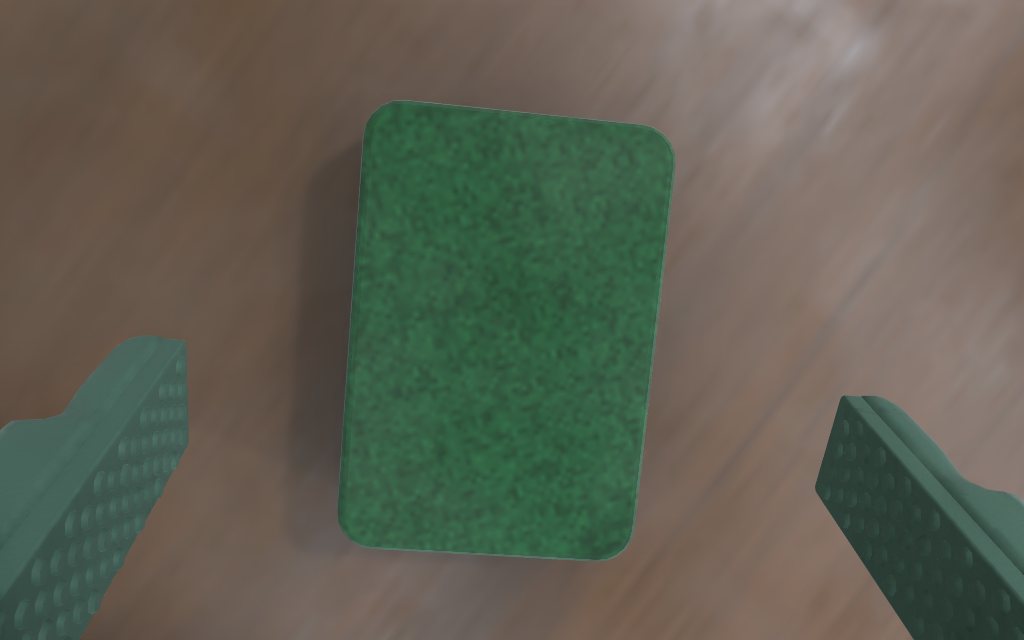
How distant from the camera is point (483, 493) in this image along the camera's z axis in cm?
18.7

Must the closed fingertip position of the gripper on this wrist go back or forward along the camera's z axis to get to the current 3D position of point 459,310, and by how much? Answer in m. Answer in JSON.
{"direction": "forward", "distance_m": 0.030}

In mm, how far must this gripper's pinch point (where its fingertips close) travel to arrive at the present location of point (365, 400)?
44

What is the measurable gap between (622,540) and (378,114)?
0.10m

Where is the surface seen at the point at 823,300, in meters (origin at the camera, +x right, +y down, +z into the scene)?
(0.079, -0.005, 0.221)

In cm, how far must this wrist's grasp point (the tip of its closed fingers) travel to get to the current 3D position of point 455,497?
4.3

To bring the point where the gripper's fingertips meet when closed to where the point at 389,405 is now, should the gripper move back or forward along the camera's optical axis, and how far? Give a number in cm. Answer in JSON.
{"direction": "forward", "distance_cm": 3.2}

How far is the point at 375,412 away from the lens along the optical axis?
0.18m

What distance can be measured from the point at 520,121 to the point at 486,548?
0.297ft

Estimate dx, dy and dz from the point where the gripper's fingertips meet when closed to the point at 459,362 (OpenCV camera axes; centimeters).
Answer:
(-1.2, -0.8, 3.2)

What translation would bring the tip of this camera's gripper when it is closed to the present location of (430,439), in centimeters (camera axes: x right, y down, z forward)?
(-1.8, 0.8, 3.3)

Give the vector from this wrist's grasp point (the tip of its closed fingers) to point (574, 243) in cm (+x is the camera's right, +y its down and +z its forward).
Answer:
(1.2, -3.3, 3.0)

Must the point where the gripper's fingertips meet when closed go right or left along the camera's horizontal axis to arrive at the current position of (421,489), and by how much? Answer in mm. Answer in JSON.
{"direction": "left", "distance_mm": 20}

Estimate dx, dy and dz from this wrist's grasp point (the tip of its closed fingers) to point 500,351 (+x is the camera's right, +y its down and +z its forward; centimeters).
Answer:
(-0.4, -1.0, 3.2)

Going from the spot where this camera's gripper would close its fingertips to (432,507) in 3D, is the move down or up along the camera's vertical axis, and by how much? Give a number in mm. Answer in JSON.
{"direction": "down", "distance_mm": 23}

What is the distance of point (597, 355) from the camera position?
0.608 ft

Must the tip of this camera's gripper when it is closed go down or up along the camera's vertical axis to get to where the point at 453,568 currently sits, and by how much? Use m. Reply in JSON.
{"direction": "down", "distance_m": 0.046}

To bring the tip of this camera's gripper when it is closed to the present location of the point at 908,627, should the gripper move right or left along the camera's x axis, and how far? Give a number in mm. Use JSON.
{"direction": "right", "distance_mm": 56}

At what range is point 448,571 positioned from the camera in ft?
0.73

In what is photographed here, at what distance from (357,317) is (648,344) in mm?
61
